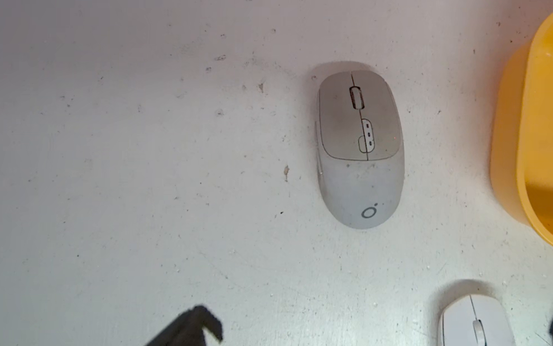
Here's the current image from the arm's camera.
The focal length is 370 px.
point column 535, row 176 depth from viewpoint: 0.27 m
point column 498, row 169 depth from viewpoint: 0.26 m
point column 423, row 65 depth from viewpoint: 0.28 m
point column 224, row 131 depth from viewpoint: 0.29 m
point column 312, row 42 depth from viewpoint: 0.29 m
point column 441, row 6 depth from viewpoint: 0.28 m
